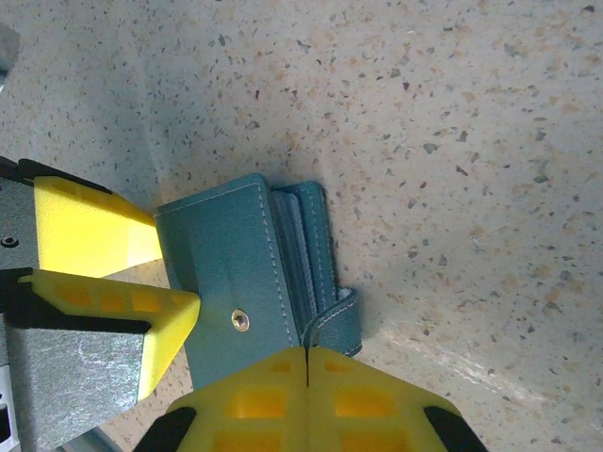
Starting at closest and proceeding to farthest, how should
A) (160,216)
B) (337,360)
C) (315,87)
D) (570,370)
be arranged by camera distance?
1. (337,360)
2. (570,370)
3. (315,87)
4. (160,216)

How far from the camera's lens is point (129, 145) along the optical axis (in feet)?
0.637

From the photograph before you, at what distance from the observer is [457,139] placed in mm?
111

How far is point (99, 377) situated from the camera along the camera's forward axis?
114 millimetres

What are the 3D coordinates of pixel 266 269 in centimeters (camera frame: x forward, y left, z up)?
(13.2, 1.3, -1.4)

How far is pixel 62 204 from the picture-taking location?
155mm

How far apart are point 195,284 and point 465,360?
0.346ft

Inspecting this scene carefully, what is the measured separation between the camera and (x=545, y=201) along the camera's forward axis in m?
0.101

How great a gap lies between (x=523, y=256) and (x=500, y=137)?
3.5 cm

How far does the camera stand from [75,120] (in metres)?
0.217

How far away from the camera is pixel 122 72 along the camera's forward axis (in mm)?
189

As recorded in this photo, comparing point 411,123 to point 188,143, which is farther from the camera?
point 188,143

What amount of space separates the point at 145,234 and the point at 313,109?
4.07 inches

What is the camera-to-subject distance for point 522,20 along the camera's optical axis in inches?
3.86

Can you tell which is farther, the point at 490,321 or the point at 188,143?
the point at 188,143

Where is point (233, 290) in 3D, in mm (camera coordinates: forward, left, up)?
(141, 27, -23)

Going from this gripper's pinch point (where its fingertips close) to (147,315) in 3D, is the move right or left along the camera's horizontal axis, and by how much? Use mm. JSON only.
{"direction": "left", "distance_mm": 54}

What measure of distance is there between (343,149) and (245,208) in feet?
0.135

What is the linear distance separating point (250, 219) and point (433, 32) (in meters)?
0.084

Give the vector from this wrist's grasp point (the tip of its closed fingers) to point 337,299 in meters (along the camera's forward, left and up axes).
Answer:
(0.042, -0.011, 0.009)

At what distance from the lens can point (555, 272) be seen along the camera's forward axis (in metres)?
0.102

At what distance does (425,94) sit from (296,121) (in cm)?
4.8

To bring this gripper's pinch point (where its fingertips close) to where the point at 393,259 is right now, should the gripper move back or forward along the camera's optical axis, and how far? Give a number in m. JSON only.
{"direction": "forward", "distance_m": 0.034}

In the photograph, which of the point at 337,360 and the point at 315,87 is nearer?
the point at 337,360

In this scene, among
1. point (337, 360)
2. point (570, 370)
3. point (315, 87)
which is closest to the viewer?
point (337, 360)

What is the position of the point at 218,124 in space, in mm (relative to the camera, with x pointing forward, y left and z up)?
(160, 37, 46)

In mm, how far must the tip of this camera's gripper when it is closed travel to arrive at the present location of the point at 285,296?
38
